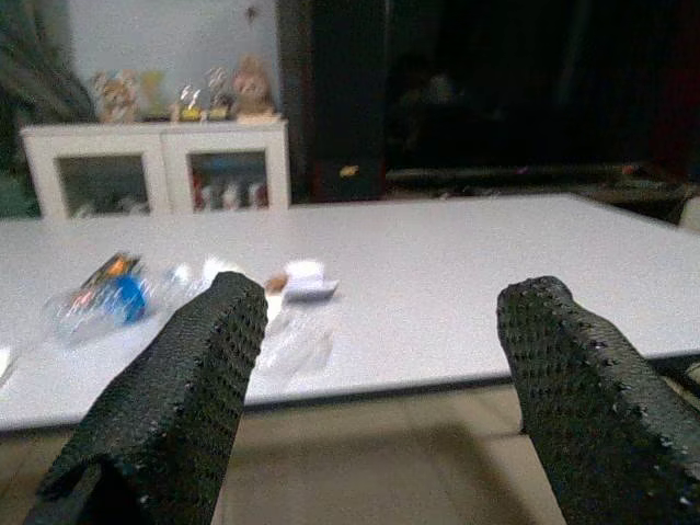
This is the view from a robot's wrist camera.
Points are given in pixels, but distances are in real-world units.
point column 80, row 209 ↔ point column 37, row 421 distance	1202 mm
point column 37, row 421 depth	346 mm
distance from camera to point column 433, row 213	941 mm
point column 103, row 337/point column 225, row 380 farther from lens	point column 103, row 337
